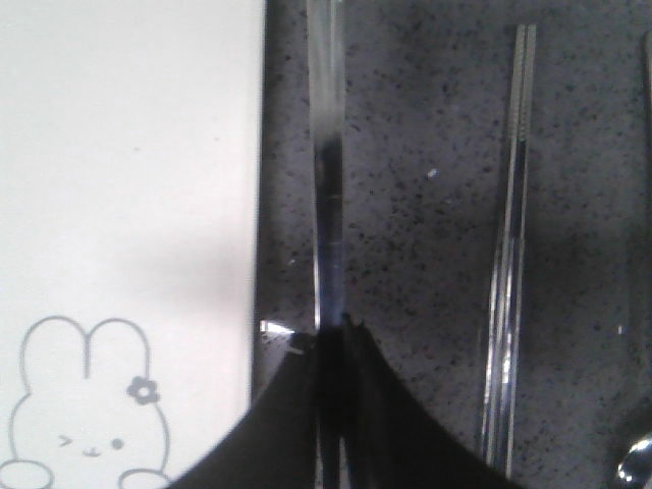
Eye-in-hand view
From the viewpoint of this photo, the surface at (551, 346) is 7 in away.
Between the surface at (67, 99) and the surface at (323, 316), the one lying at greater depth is the surface at (67, 99).
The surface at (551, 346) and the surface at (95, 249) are 7 in apart.
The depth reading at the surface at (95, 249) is 7 in.
